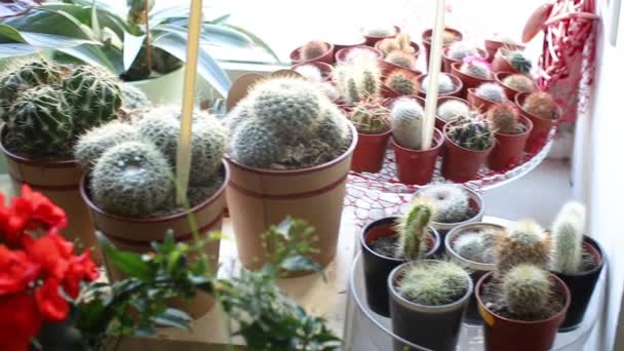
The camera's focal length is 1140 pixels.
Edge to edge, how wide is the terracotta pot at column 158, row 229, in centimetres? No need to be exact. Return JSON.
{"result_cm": 12}
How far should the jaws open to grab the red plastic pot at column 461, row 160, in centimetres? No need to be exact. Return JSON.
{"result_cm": 5}
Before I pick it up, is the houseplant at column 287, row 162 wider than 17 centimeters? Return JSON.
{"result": false}
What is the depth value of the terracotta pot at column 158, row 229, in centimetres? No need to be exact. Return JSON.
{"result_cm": 91}
